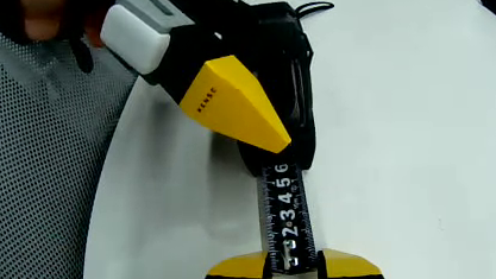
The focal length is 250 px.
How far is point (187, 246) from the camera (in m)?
0.133
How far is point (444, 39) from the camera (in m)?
0.253
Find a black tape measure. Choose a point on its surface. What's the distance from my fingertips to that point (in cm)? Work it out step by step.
Where the fingertips would meet: at (294, 248), depth ≈ 12.5 cm
Black tape measure: at (283, 209), depth ≈ 12.3 cm
Forward = object depth - fingertip depth = 12.3 - 12.5 = -0.2 cm
Right of the fingertips ≈ -0.6 cm
Down from the fingertips ≈ -2.4 cm
Distance = √(forward² + right² + down²) = √((-0.2)² + (-0.6)² + (-2.4)²) = 2.5 cm
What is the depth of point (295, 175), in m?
0.138
